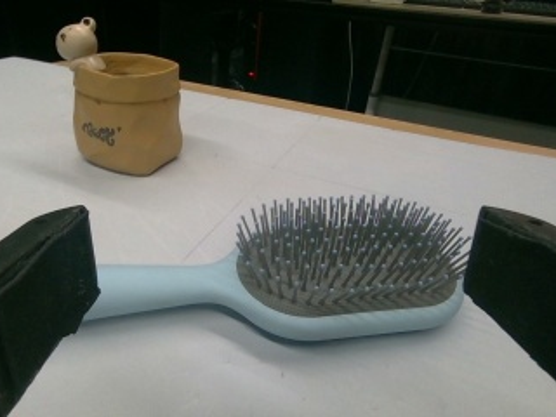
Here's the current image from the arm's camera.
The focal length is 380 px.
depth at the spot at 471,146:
38.8 cm
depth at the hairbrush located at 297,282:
16.3 cm
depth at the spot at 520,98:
148.7 cm
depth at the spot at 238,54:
196.9 cm
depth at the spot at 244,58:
199.8 cm
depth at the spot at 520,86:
147.2 cm
